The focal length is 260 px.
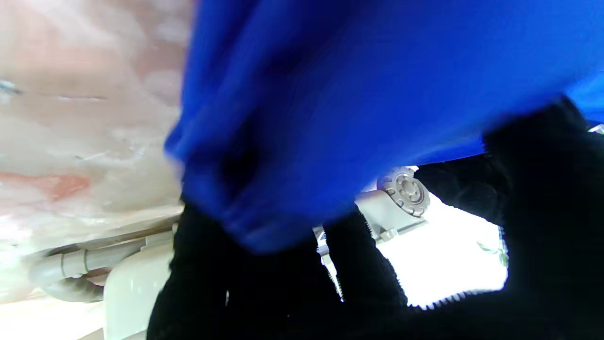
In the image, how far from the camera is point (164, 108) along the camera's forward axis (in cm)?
9.3

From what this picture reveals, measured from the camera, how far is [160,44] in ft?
0.242

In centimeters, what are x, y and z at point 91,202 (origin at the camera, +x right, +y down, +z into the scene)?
(-10.5, 1.6, 12.6)

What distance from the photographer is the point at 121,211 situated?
0.144 metres

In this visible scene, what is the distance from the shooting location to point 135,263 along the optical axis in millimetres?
153

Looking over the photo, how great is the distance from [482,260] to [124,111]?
1.000 meters

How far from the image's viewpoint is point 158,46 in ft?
0.243

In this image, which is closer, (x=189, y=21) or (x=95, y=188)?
(x=189, y=21)

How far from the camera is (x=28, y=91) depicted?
7.1cm

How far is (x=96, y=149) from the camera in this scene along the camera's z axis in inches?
3.86

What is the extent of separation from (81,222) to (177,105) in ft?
0.330

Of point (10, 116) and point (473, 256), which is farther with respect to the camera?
point (473, 256)

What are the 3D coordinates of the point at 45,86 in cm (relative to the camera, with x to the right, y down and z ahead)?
(-7.3, -2.3, 7.1)

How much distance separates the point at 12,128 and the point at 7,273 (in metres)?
0.147

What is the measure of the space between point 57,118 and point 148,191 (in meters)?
0.062

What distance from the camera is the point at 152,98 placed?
0.088 meters

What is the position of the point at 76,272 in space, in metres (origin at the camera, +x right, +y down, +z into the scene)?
(-0.139, 0.063, 0.155)

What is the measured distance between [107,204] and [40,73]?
0.083 m

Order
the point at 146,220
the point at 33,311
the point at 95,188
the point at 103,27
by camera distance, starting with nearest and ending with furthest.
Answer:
1. the point at 103,27
2. the point at 95,188
3. the point at 146,220
4. the point at 33,311

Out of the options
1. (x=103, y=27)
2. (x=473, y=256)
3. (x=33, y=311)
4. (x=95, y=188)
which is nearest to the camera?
(x=103, y=27)

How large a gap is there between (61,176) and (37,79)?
0.168 feet

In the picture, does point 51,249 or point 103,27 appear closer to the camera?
point 103,27

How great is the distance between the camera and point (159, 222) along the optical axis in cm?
17.1
